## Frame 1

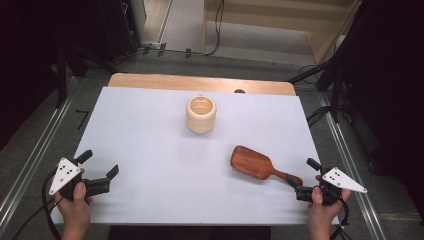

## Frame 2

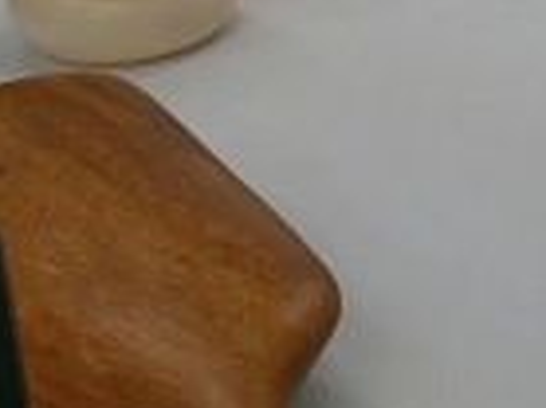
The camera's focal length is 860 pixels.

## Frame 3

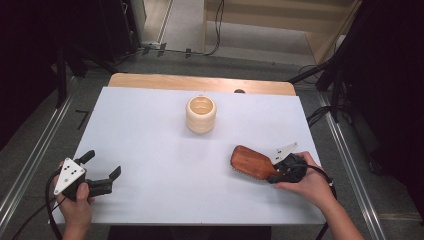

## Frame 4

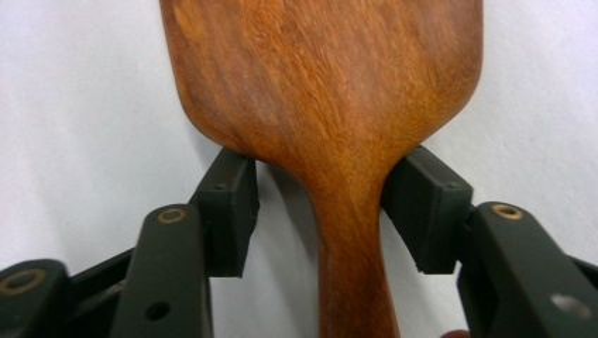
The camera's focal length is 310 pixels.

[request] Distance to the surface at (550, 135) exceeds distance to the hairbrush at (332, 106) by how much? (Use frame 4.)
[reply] 38 mm
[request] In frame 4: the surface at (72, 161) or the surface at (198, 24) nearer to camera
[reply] the surface at (198, 24)
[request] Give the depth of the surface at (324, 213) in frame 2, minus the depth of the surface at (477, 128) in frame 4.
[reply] 158 mm
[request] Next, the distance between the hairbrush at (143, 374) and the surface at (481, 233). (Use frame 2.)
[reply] 125 mm
